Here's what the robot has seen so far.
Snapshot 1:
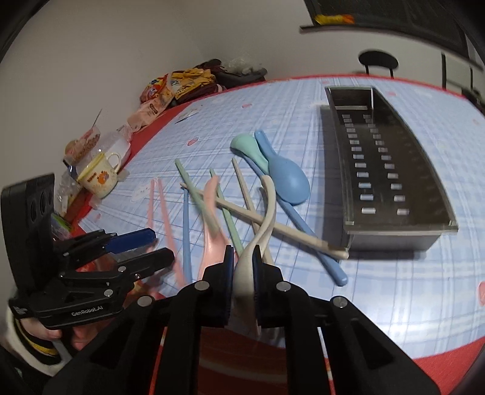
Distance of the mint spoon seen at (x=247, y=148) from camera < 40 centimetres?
yes
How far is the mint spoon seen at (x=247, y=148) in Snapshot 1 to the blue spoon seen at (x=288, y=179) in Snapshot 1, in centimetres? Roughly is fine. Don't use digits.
nine centimetres
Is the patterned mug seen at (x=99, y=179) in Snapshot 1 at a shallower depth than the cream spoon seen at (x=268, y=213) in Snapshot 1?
no
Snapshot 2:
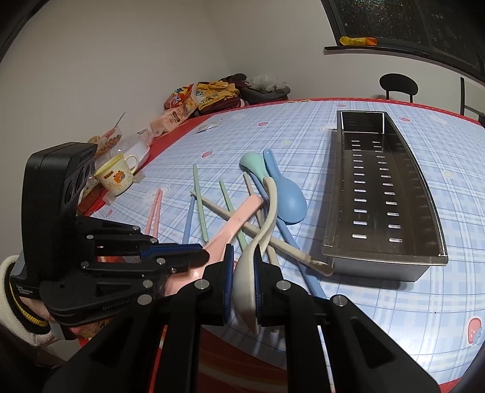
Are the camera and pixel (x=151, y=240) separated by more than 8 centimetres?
yes
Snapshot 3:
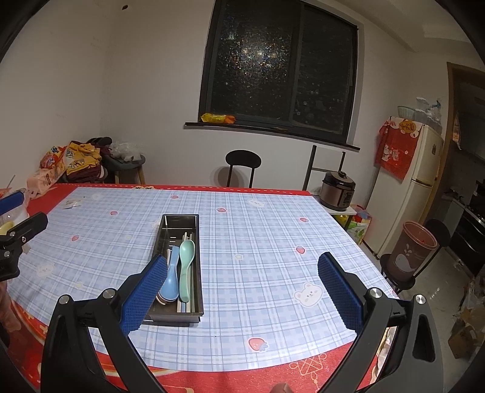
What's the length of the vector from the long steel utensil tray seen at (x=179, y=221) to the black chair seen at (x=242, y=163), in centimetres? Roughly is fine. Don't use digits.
eighty-seven centimetres
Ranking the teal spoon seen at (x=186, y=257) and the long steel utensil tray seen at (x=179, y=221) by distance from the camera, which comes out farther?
the long steel utensil tray
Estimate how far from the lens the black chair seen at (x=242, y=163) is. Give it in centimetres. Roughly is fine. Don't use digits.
one hundred twenty-seven centimetres
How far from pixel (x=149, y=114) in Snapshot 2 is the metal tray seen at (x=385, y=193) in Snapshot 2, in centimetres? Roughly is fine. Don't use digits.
ninety-nine centimetres
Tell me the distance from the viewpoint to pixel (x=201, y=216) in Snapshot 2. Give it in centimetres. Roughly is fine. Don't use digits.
twenty-four centimetres
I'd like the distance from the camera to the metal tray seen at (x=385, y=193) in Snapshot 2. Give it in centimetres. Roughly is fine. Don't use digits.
sixteen centimetres
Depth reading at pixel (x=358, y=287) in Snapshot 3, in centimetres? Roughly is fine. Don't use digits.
seven centimetres
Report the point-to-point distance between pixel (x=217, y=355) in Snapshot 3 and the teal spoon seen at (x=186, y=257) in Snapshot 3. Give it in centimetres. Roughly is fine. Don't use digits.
twenty-one centimetres
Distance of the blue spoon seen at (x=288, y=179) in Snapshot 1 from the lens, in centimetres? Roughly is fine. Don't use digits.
eighteen centimetres
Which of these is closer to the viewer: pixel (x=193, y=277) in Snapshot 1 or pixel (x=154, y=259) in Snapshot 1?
pixel (x=154, y=259) in Snapshot 1
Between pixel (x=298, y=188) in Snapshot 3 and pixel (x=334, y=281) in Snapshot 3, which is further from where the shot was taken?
pixel (x=298, y=188) in Snapshot 3
